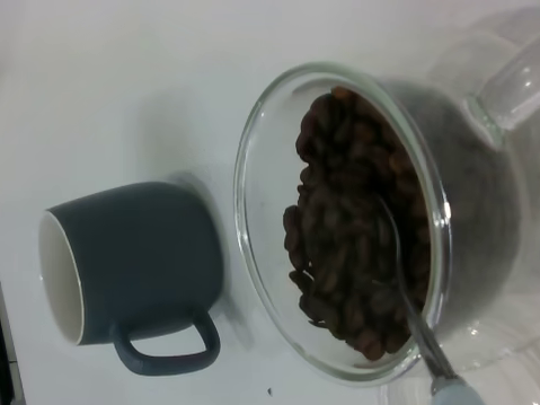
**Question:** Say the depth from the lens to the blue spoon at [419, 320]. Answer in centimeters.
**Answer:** 16.6 centimeters from the camera.

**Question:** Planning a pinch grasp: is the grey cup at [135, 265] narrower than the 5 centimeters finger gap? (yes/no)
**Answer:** no

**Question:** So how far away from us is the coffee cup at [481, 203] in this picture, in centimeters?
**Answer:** Depth: 16.2 centimeters.

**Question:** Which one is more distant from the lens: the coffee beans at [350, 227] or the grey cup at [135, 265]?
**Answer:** I'd go with the grey cup.

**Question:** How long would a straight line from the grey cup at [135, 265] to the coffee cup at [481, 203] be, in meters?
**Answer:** ~0.225 meters

